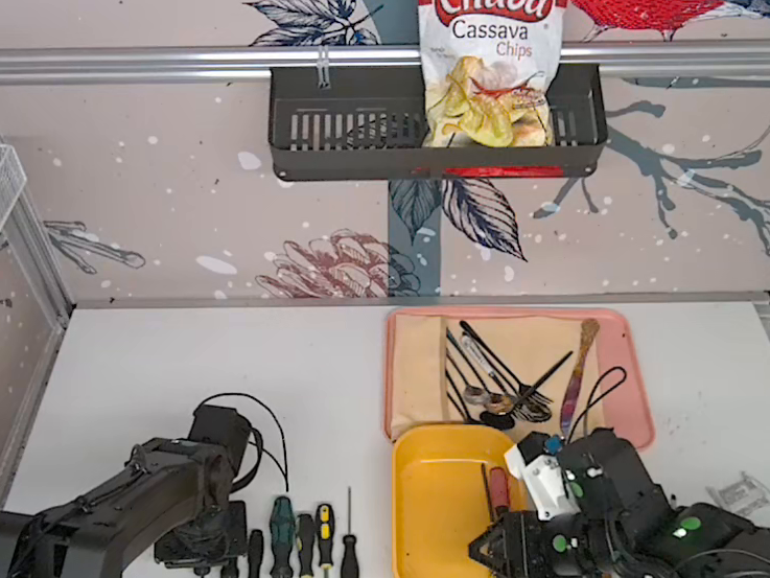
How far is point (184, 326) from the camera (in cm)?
120.4
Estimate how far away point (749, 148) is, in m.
1.104
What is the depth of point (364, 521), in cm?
97.5
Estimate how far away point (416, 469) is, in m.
1.024
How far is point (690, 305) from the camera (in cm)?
122.7
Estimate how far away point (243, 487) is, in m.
0.846
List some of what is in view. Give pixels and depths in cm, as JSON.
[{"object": "black yellow screwdriver in box", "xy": [306, 569], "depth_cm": 92.9}, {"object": "green black handle screwdriver", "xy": [281, 573], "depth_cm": 91.8}, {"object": "large yellow black screwdriver", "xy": [327, 555], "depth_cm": 94.3}, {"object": "black cutlery bundle", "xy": [488, 395], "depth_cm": 109.8}, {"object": "red Chuba cassava chips bag", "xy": [500, 92], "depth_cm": 86.9}]
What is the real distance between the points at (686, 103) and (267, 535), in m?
0.812
